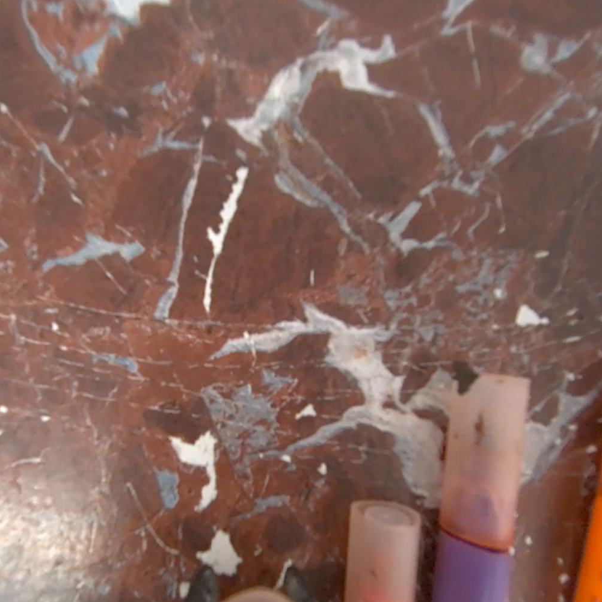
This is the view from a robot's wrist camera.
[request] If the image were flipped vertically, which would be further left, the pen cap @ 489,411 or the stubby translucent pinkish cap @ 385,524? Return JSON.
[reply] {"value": "the stubby translucent pinkish cap"}
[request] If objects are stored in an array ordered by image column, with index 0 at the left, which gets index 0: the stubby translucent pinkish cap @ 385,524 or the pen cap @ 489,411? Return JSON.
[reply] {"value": "the stubby translucent pinkish cap"}
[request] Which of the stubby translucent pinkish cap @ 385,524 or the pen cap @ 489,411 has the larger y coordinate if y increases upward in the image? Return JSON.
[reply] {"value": "the pen cap"}
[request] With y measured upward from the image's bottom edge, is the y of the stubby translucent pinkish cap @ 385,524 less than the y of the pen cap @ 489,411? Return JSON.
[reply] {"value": "yes"}
